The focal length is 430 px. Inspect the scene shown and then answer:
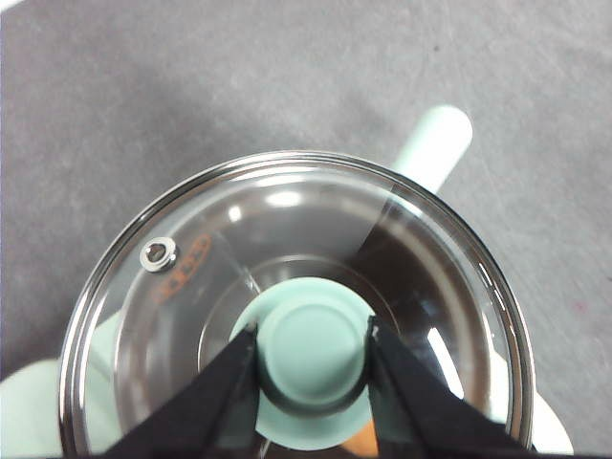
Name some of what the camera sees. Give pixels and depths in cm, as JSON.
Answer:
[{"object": "small steel vent", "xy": [156, 252], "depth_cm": 15.8}]

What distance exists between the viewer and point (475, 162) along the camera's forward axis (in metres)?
0.38

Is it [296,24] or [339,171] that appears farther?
[296,24]

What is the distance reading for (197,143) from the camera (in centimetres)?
37.0

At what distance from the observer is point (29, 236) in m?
0.34

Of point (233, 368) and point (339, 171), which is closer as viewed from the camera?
point (233, 368)

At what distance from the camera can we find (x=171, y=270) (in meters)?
0.16

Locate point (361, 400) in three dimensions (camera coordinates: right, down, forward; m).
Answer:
(0.013, 0.046, 0.118)

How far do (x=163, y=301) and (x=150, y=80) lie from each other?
29.0 centimetres

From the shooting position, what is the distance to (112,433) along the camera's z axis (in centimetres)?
14.6

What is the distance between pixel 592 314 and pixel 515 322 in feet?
0.76

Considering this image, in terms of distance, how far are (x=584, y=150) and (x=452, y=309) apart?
1.013 feet

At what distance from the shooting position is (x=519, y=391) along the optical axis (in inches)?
6.08

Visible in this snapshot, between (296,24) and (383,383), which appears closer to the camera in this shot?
(383,383)

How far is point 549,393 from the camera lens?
32.0 centimetres

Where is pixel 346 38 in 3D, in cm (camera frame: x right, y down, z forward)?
(3.2, -18.3, 41.6)

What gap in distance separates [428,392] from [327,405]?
0.03 m

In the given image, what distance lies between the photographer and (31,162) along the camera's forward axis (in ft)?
1.17
